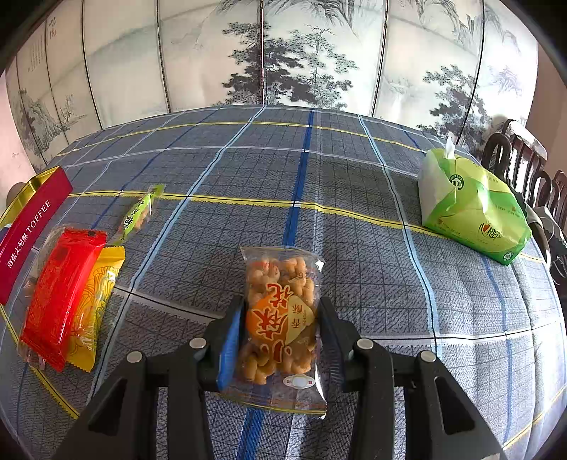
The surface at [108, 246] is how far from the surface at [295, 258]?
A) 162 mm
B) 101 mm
A
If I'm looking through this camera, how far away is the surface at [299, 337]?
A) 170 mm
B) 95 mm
B
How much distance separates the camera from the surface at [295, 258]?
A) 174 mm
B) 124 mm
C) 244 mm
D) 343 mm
B
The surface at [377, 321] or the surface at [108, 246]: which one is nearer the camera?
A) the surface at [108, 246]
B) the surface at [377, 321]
B
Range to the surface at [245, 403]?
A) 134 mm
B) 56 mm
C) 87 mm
C
